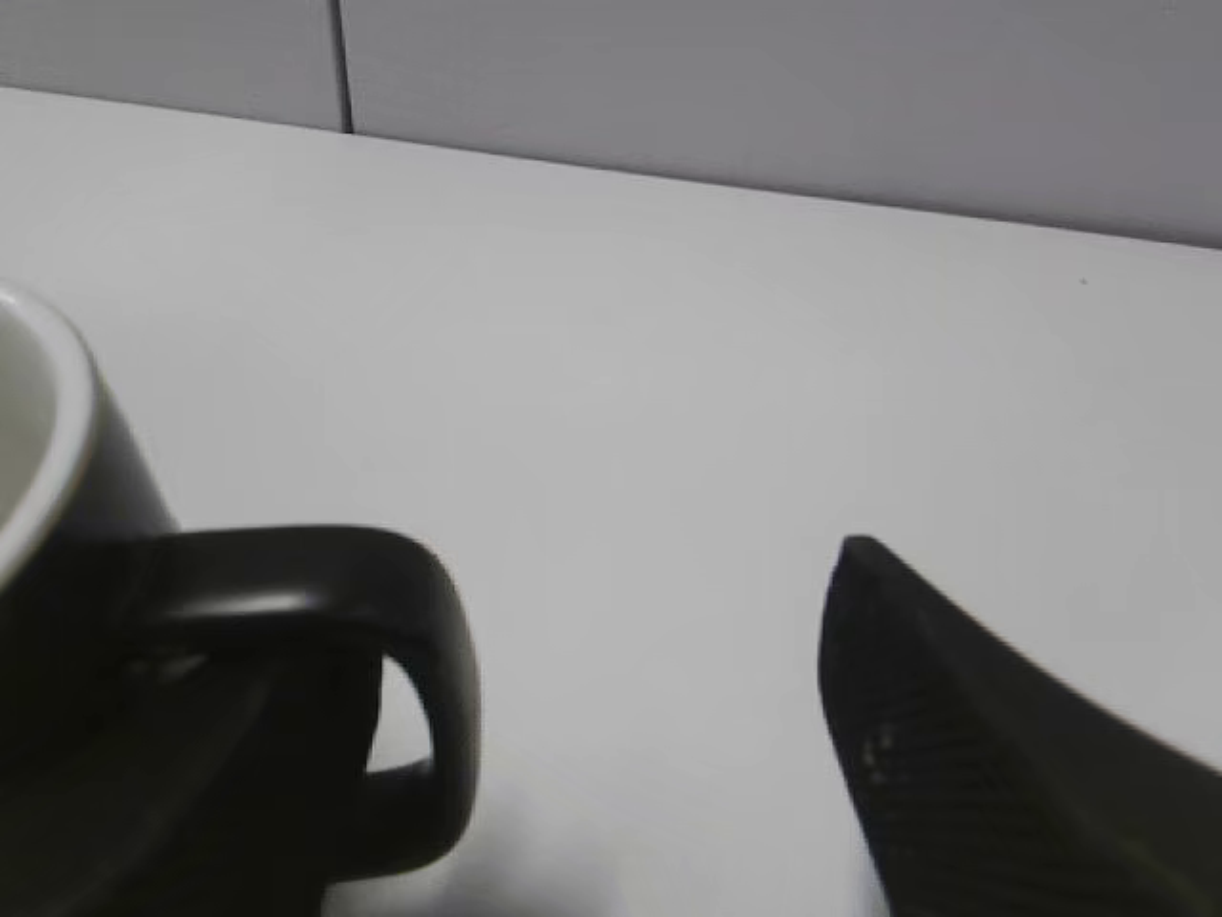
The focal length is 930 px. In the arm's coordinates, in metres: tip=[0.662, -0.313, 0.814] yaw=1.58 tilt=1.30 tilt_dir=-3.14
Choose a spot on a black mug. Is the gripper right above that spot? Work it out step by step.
Black mug: pixel (256, 629)
Spot straight below the gripper: (596, 803)
Error right in the picture ≈ -0.032 m
Error up in the picture ≈ -0.024 m (measured in the arm's xy plane; from this camera angle, the point appears above the landing spot)
Picture right, in the arm's axes = (cos(yaw), sin(yaw)) = (cos(1.58), sin(1.58)) = (-0.009, 1.000)
Picture up, in the arm's axes = (-sin(yaw), cos(yaw)) = (-1.000, -0.009)
Move = error right × picture right + error up × picture up = -0.032 × (-0.009, 1.000) + (-0.024) × (-1.000, -0.009) = (0.024, -0.032) m
Goal = tip + move = (0.662, -0.313) + (0.024, -0.032) = (0.686, -0.345) m
Distance to move = √(0.024² + (-0.032)²) = 0.040 m
Lined up (within 0.02 m)? 0.040 ≥ 0.02, so no
